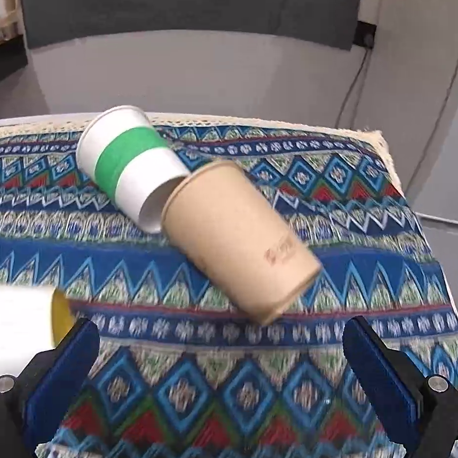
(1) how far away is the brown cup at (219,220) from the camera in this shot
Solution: 16.7 centimeters
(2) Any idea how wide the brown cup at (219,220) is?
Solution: 5.5 centimeters
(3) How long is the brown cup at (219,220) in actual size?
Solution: 9.1 centimeters
